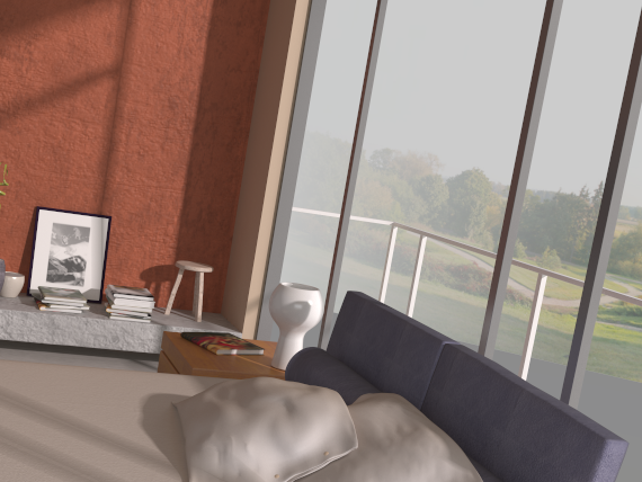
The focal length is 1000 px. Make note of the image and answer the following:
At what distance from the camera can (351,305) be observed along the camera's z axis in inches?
145

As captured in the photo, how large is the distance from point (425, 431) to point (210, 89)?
425 cm

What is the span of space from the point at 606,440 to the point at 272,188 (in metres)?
4.02

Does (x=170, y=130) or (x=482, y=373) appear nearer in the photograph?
(x=482, y=373)

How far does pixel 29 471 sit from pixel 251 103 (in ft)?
14.3

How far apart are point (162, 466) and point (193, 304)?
3.85 metres

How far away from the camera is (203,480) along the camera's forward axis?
253cm

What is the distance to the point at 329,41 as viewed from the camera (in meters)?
23.7

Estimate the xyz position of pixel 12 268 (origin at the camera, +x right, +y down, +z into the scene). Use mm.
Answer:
(-1909, 172, 6183)

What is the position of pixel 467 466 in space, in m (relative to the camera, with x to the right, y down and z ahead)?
(0.36, 0.55, 2.40)

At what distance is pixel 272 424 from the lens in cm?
266

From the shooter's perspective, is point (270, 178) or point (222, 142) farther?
point (222, 142)

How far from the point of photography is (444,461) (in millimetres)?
2425

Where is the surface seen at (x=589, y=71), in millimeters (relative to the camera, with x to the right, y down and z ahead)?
(5795, -3649, 21744)

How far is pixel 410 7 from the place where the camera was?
2306cm

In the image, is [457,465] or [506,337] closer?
[457,465]

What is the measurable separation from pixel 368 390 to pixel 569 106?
19801mm

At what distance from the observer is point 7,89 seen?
6.03 metres

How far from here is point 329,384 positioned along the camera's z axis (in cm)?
321

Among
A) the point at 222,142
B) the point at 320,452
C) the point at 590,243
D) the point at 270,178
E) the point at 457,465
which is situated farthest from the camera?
the point at 590,243

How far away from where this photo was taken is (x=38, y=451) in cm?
258

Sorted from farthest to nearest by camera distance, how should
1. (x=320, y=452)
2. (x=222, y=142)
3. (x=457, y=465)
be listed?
(x=222, y=142) → (x=320, y=452) → (x=457, y=465)

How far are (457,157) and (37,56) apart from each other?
17406mm
